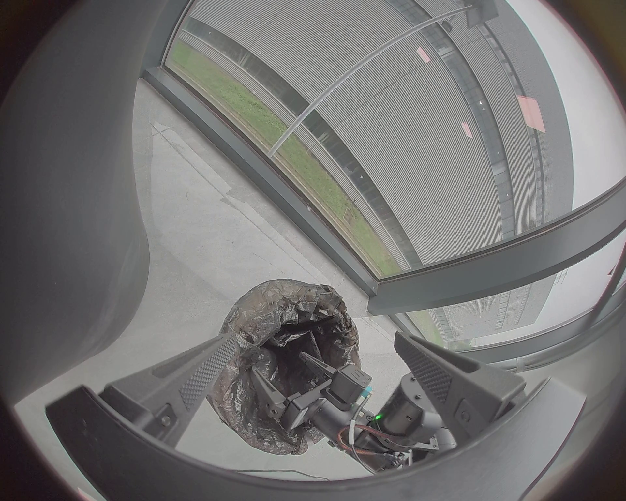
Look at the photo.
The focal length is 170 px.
Q1. Along the viewing direction, how far away is pixel (321, 117)? I need it in centimeters.
A1. around 41.6 cm

Q2. How much distance separates the camera from pixel (430, 235)? I need it in centimeters.
A2. around 57.1 cm

Q3. i need the depth for pixel (200, 125)
I need it in centimeters.
A3. around 40.6 cm

Q4. Estimate the camera's range to pixel (403, 136). I need it in centimeters.
A4. around 38.5 cm

